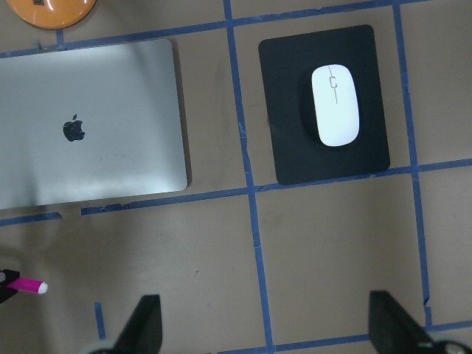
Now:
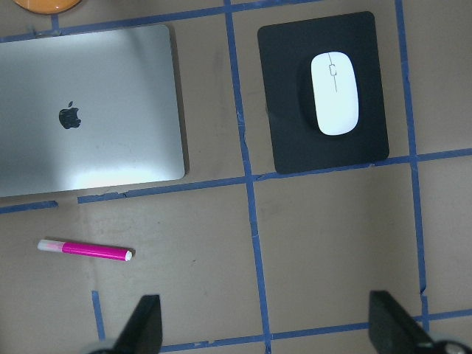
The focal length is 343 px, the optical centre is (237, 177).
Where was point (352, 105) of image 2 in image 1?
[353, 116]
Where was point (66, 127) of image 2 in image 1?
[70, 140]
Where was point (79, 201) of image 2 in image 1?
[82, 213]
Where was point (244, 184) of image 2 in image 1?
[246, 195]
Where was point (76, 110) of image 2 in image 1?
[80, 123]
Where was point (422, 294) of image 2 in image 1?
[426, 305]
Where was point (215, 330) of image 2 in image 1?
[218, 341]
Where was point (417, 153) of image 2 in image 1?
[418, 164]
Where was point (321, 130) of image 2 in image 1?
[323, 142]
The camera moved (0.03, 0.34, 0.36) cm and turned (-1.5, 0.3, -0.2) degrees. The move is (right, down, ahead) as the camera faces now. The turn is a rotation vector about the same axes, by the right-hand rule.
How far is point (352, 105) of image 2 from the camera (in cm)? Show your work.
Match in image 1: (353, 116)
Lens distortion: small
Without the rotation = (353, 116) rotated by (1.5, -0.3, 0.2) degrees = (352, 107)
Shift in y = 107 - 105 = 2 px, too small to triangulate
Estimated depth ≈ 46.5 cm
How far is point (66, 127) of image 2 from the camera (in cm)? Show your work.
Match in image 1: (70, 140)
Lens distortion: small
Without the rotation = (70, 140) rotated by (1.5, -0.3, 0.2) degrees = (67, 130)
Shift in y = 130 - 127 = 3 px, too small to triangulate
Estimated depth ≈ 48.7 cm
